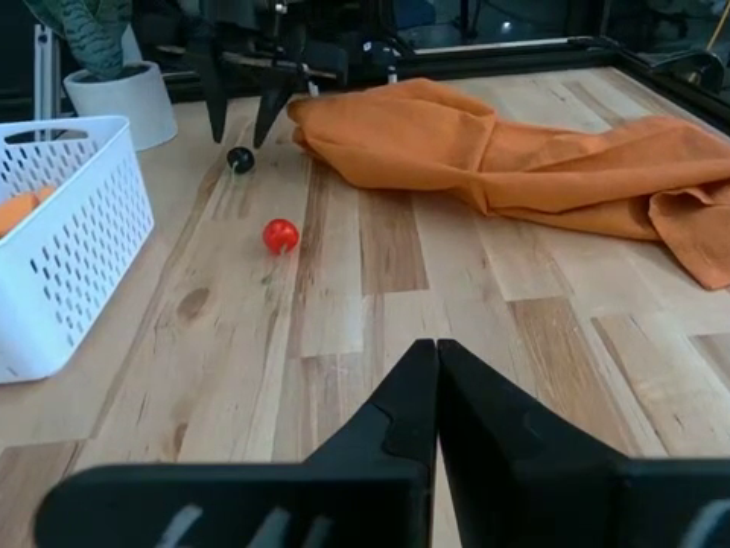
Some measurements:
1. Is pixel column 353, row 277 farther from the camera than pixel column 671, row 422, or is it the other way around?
Pixel column 353, row 277 is further.
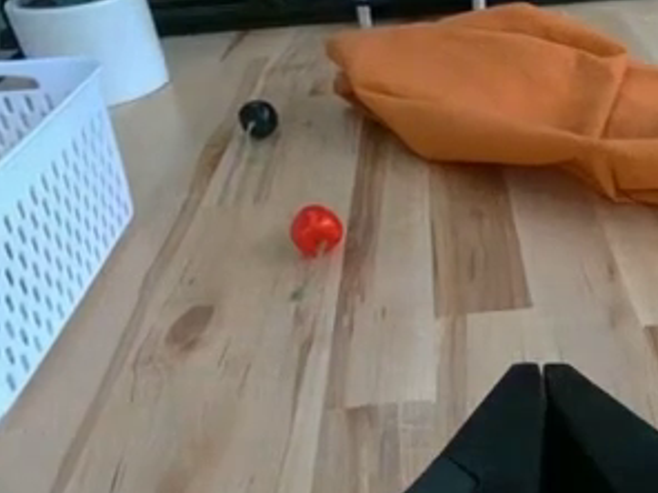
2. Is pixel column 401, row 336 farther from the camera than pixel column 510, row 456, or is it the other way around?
Pixel column 401, row 336 is further.
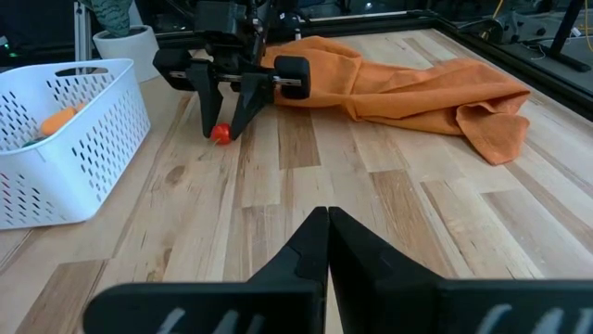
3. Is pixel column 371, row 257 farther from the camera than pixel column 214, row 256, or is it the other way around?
Pixel column 214, row 256 is further.
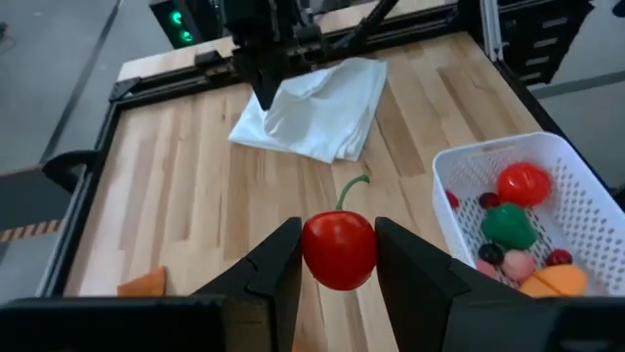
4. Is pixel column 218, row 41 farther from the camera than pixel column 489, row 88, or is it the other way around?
Pixel column 218, row 41 is further.
